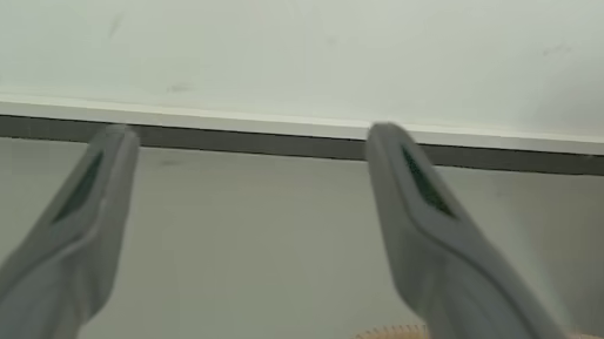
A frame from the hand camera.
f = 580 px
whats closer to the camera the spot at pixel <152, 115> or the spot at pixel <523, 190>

the spot at pixel <152, 115>

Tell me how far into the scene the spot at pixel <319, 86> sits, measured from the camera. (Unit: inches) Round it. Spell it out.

thirty-two inches

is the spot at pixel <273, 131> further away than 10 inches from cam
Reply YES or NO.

YES

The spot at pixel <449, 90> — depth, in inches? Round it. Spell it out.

thirty-three inches

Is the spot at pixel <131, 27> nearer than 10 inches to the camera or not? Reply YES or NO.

NO

